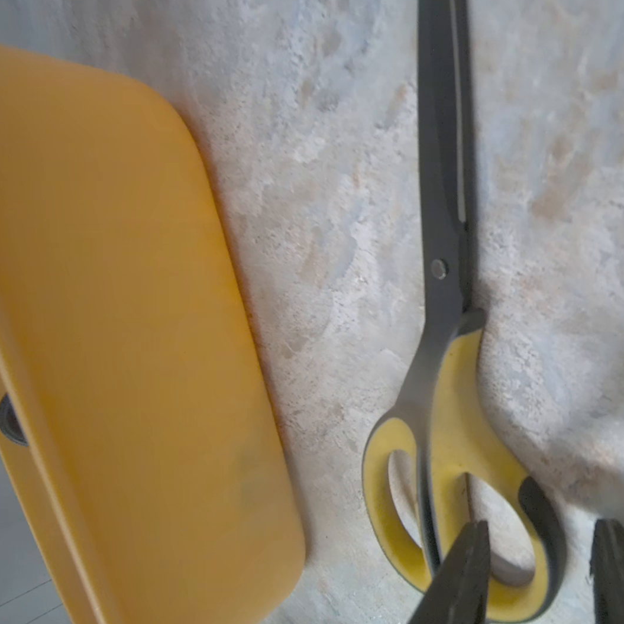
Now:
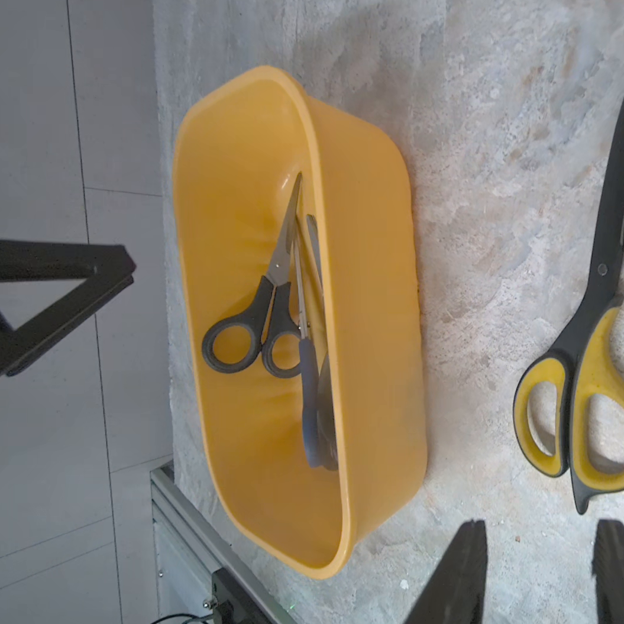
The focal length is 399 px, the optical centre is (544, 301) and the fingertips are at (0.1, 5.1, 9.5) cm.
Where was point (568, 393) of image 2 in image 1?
[423, 473]
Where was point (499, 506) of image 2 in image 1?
[392, 603]
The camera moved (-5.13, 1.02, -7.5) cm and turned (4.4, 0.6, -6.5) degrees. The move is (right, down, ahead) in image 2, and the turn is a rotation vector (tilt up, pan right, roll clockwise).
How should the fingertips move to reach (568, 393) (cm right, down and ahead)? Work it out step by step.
In image 1: (423, 473)
Lens distortion: small
Without the rotation = (423, 473) rotated by (-4.4, -0.6, 6.5) degrees = (393, 495)
Disparity in x = 393 − 568 = -175 px
Pixels from centre = 393 − 544 = -151 px
Depth = (focal length × move right − pixels from centre × move ahead) ÷ disparity = (399 × (-5.13) − (-151) × (-7.5)) ÷ (-175) = (-2046.87 − 1132.5) ÷ (-175) = -3179.37 ÷ (-175) = 18.2 cm
Right of the camera ≈ 1.1 cm
Down from the camera ≈ 3.9 cm
Offset = (right, down, depth) − fingertips = (1.1, 3.9, 18.2) − (0.1, 5.1, 9.5) = (1.0, -1.2, 8.7) cm
Between the fingers? no
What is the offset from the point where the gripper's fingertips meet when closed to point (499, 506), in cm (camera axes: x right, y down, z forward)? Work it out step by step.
In image 1: (392, 603)
Lens distortion: small
Without the rotation = (392, 603) rotated by (-4.4, -0.6, 6.5) degrees = (340, 634)
Disparity in x = 340 − 499 = -159 px
Pixels from centre = 340 − 544 = -204 px
Depth = (focal length × move right − pixels from centre × move ahead) ÷ disparity = (399 × (-5.13) − (-204) × (-7.5)) ÷ (-159) = (-2046.87 − 1530) ÷ (-159) = -3576.87 ÷ (-159) = 22.5 cm
Right of the camera ≈ -2.5 cm
Down from the camera ≈ 10.7 cm
Offset = (right, down, depth) − fingertips = (-2.5, 10.7, 22.5) − (0.1, 5.1, 9.5) = (-2.6, 5.6, 13.0) cm
Between the fingers? no
